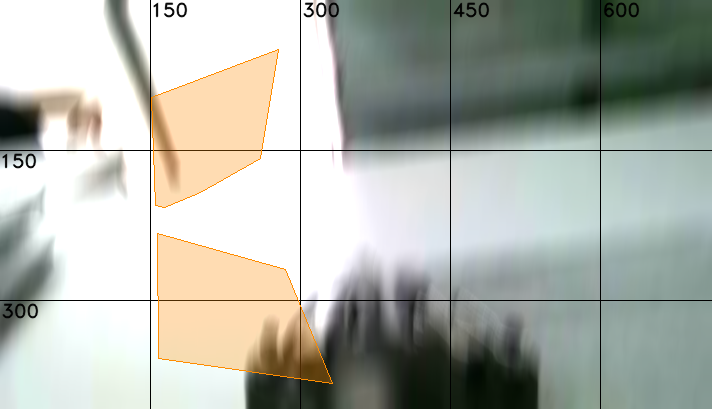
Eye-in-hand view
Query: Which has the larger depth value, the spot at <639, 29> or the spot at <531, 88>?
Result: the spot at <531, 88>
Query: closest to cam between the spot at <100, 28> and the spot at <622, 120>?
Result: the spot at <622, 120>
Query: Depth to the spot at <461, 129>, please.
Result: 139 cm
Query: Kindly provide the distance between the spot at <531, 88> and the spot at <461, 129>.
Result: 29 cm
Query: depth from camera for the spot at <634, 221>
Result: 25 cm
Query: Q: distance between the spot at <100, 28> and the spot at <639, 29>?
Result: 177 cm
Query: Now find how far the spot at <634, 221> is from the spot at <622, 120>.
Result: 20 cm
